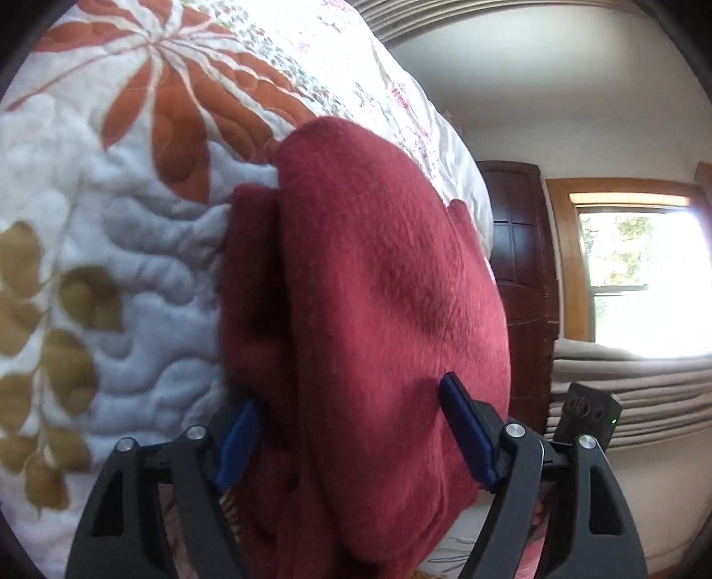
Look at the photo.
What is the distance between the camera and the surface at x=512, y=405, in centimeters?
102.6 centimeters
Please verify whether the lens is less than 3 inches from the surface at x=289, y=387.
No
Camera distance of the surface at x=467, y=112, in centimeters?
146.1 centimeters
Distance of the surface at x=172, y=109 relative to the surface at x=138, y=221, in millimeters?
46 millimeters
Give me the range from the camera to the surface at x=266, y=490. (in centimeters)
9.6 centimeters
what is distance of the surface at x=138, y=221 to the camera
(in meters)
0.067 meters
